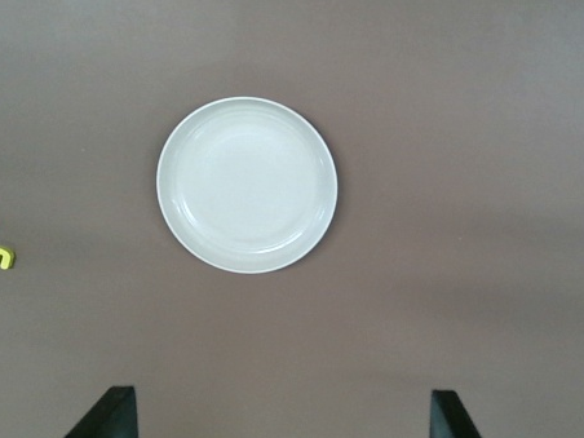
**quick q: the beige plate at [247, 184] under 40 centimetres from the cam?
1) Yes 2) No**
2

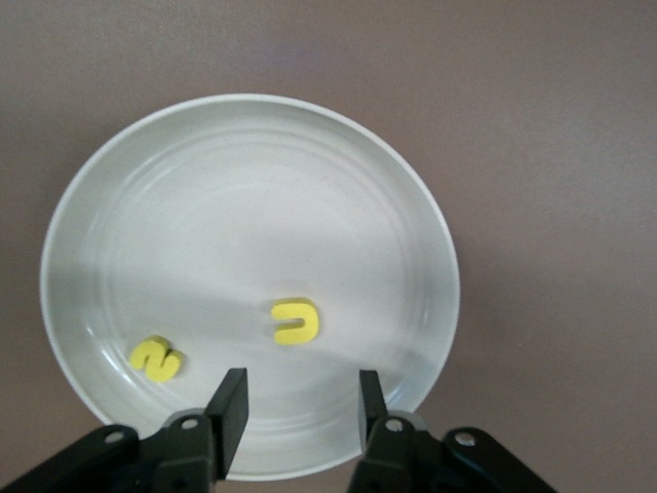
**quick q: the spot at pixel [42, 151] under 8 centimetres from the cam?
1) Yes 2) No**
2

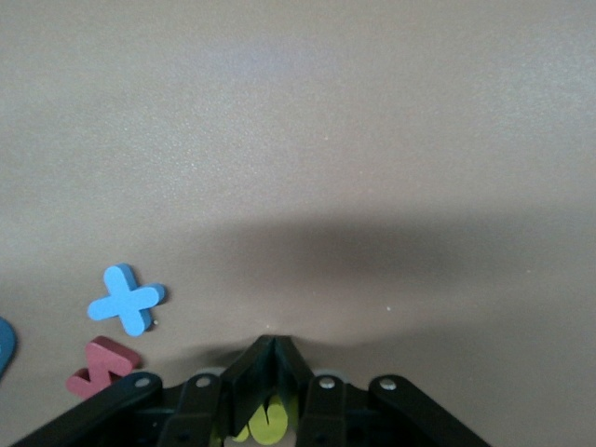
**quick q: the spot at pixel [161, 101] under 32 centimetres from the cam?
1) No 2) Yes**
2

